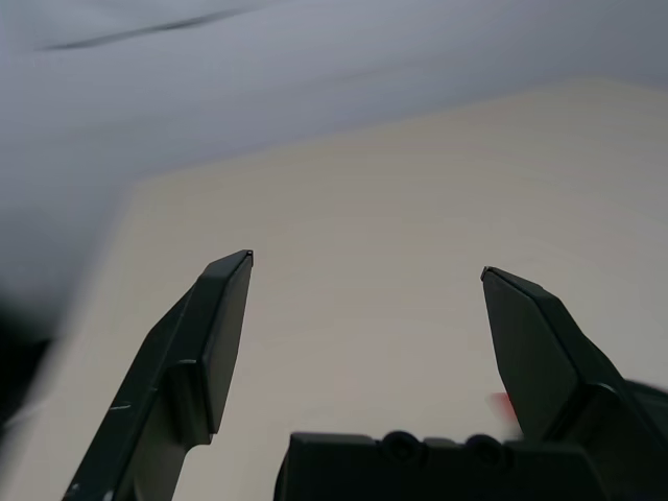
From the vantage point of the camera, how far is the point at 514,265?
1.330 feet

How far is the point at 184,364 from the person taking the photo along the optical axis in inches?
3.03

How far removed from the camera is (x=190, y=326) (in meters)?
0.09

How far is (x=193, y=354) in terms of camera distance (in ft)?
0.26

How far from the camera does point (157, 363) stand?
0.08 meters

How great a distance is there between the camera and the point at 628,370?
299 millimetres
